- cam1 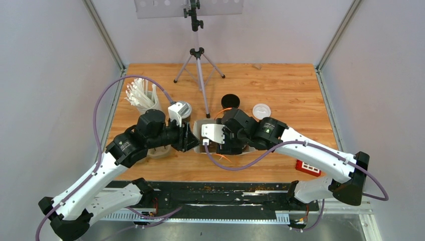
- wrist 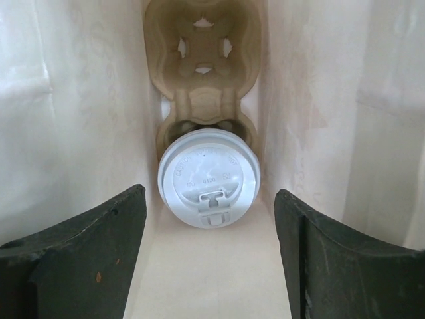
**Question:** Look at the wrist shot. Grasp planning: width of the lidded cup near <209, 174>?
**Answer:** Approx. 3.6 inches.

